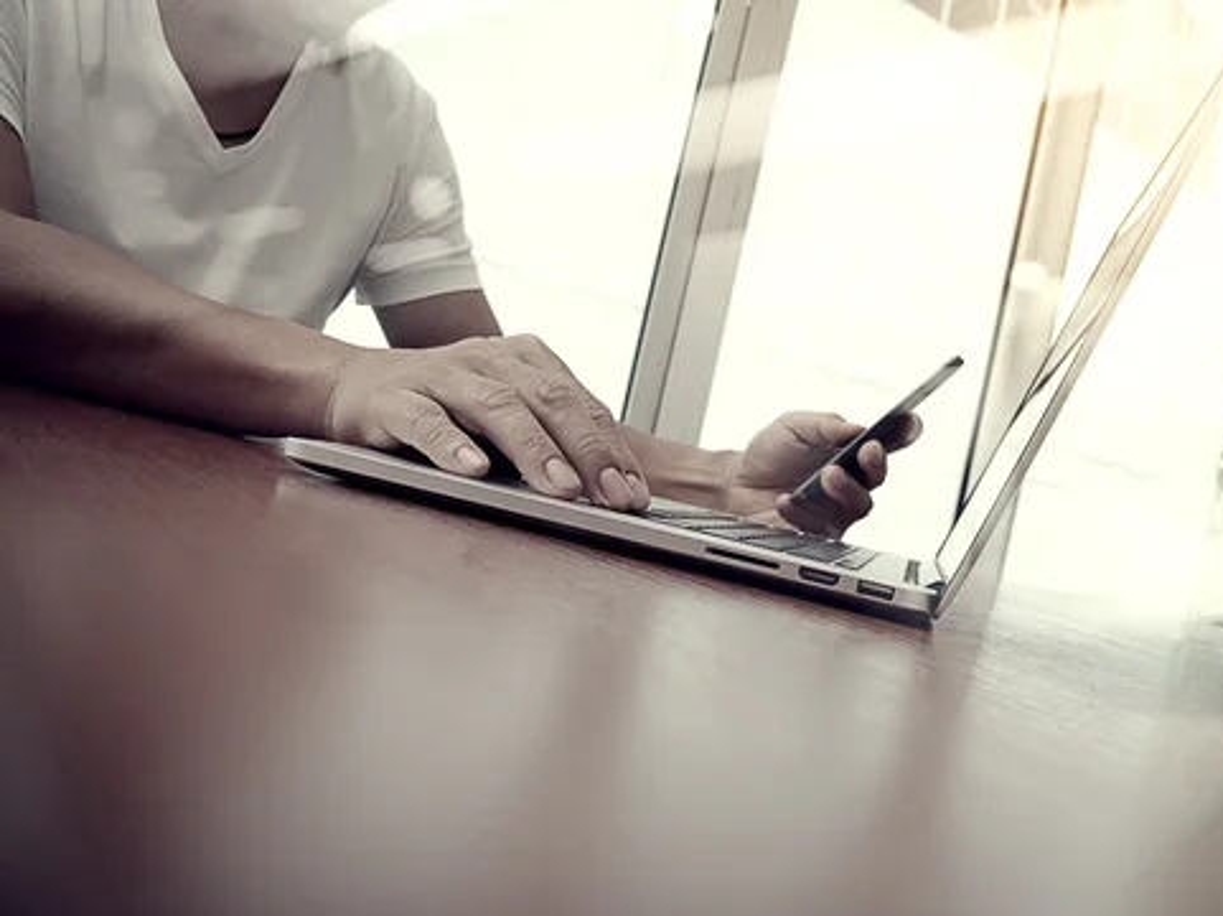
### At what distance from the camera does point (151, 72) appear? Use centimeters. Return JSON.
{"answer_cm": 100.2}

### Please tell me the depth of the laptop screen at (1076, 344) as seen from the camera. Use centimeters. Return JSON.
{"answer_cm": 64.8}

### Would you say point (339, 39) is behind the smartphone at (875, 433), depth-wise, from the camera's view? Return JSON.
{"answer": true}

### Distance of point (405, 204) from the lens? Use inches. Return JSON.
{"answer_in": 48.8}

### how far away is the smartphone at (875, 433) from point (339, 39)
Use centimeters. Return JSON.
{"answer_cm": 50.2}

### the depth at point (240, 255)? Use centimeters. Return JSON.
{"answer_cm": 110.6}

